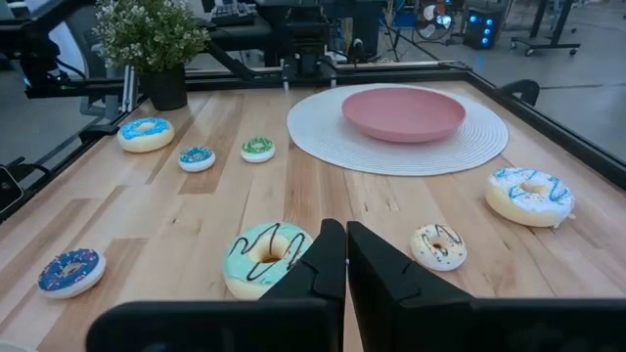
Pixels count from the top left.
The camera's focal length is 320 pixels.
The gripper is lined up with the light green donut at x=266, y=253 once it moves 2 inches left and 4 inches down.
For the fingertips to be even with the light green donut at x=266, y=253, the arm must advance 5 inches.
